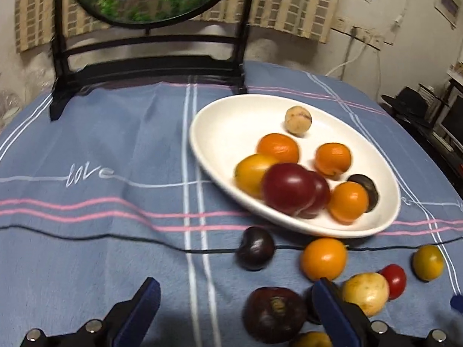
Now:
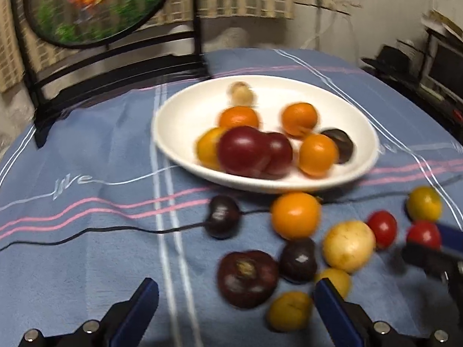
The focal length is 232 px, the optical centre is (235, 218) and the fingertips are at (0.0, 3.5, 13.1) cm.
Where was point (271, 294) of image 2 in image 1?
[297, 332]
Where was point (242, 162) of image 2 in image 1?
[289, 201]
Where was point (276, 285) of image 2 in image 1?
[302, 324]
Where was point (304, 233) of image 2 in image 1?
[331, 278]
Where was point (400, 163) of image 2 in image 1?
[413, 218]
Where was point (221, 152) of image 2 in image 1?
[268, 185]
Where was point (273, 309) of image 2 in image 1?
out of view
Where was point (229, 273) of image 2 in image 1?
[262, 308]
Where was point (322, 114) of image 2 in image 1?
[355, 159]
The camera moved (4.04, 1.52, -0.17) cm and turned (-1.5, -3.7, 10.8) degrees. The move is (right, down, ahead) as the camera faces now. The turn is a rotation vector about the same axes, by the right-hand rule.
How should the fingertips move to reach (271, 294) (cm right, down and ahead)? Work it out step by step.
Match in image 1: (297, 332)
Lens distortion: too large to triangulate
Depth by eye ≈ 13.5 cm
Right of the camera ≈ 2.2 cm
Down from the camera ≈ 4.7 cm
From the fingertips = (right, down, depth) - fingertips = (2.2, 4.7, 13.5) - (0.0, 3.5, 13.1) = (2.2, 1.2, 0.4) cm
Would the fingertips close on that exact spot? maybe
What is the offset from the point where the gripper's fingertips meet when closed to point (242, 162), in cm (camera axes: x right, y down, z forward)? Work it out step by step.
Match in image 1: (289, 201)
Lens distortion: small
Without the rotation = (289, 201) rotated by (1.5, 3.7, -10.8) degrees = (300, 183)
Parallax in x = 300 - 242 = 58 px
Pixels from centre = 300 - 235 = 65 px
Depth = (focal length * move right - pixels from centre * move ahead) / parallax = (232 * 4.04 - 65 * (-0.17)) / 58 = (937.28 - (-11.05)) / 58 = 948.33 / 58 = 16.4 cm
Right of the camera = (x - centre x) * depth / focal length = (242 - 235) * 16.4 / 232 = 0.5 cm
Down from the camera = (y - centre y) * depth / focal length = (162 - 218) * 16.4 / 232 = -4.0 cm
From the fingertips = (right, down, depth) - fingertips = (0.5, -4.0, 16.4) - (0.0, 3.5, 13.1) = (0.5, -7.5, 3.3) cm
Would the fingertips close on that exact spot? no
